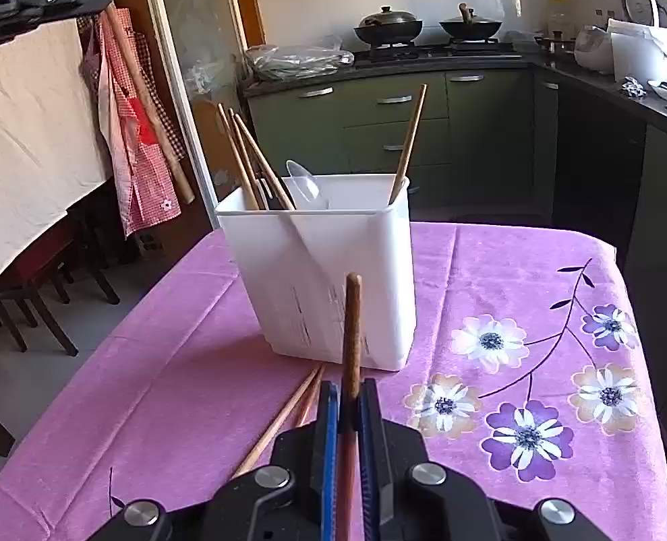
> How far apart, point to point, are pixel column 166, row 285 and pixel column 315, row 28 in inches?
77.5 inches
> What is the distance between pixel column 400, row 352 and pixel column 176, row 52, measured point to point in inches?
52.2 inches
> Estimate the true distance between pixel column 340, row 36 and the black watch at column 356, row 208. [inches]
black watch not visible
